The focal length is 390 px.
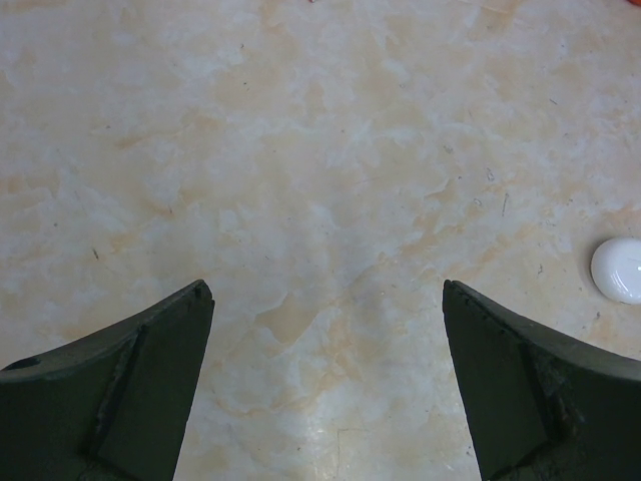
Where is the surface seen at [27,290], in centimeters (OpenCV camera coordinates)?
(-19.3, 3.2, 25.1)

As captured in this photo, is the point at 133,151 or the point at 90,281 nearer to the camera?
the point at 90,281

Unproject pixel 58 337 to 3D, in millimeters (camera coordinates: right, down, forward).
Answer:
(-170, 61, 247)

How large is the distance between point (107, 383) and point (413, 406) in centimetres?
22.5

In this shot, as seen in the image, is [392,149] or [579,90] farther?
[579,90]

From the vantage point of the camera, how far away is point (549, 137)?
1.031 ft

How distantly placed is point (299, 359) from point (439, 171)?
6.74 inches

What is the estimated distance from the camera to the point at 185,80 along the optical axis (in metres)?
0.29

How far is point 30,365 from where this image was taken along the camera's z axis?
75 mm

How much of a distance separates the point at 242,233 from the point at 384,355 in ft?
0.42

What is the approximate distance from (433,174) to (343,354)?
0.15 meters

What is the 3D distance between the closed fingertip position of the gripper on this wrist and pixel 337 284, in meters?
0.12

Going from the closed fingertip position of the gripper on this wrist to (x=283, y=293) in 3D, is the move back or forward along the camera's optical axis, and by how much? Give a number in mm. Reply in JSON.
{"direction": "forward", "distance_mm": 118}

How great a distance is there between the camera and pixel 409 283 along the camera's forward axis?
27.8 cm

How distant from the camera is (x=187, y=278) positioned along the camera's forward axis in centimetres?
26.3

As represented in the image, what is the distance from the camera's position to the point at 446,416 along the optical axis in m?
0.26

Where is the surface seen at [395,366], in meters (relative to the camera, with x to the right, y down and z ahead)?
(0.047, 0.085, 0.265)

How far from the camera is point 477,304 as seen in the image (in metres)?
0.12

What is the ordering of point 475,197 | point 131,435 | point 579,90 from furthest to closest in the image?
point 579,90 > point 475,197 > point 131,435

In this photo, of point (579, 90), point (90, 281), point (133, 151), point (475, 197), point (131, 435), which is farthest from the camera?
point (579, 90)

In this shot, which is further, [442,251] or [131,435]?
[442,251]

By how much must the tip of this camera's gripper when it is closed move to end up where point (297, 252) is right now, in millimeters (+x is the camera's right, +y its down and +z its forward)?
(-20, -12, 125)

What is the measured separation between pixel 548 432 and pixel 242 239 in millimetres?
222

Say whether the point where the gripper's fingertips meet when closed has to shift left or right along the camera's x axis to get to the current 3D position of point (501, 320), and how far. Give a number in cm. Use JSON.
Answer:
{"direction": "right", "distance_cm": 4.6}

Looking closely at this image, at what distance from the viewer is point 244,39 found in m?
0.30

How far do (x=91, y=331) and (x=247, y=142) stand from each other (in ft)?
0.54

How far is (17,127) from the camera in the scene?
0.27 m
